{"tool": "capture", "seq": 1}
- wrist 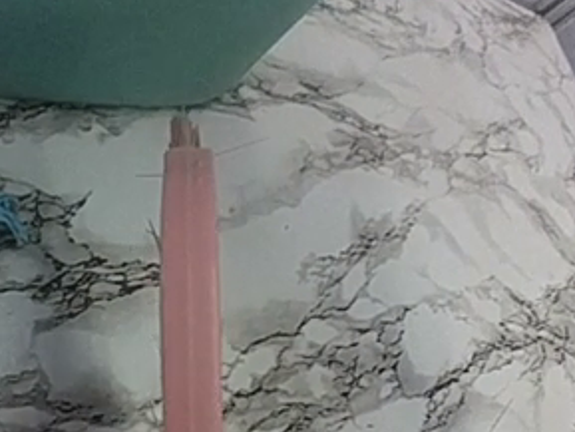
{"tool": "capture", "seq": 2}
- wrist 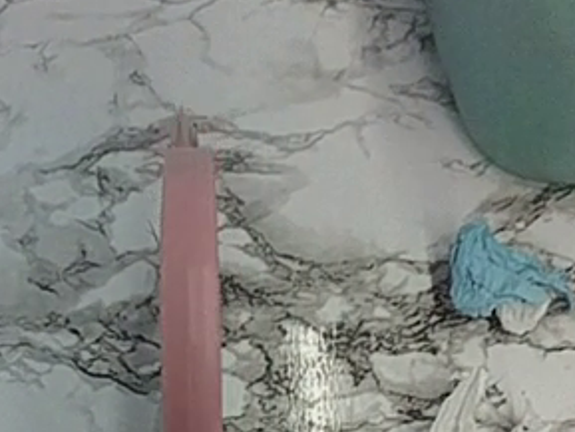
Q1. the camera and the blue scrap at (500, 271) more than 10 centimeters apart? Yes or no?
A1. Yes

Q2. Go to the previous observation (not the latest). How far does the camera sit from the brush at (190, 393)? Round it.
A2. 11 centimeters

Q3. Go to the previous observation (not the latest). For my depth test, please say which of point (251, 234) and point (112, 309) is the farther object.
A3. Point (251, 234)

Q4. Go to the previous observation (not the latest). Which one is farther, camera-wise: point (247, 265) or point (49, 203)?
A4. Point (247, 265)

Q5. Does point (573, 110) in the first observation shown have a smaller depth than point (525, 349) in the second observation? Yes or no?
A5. No

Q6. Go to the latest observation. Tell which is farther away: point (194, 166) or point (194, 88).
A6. Point (194, 88)

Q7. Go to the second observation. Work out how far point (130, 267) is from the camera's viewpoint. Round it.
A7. 32 centimeters

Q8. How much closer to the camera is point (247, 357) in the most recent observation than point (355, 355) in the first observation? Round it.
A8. 5 centimeters

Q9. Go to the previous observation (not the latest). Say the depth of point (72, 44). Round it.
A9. 27 centimeters

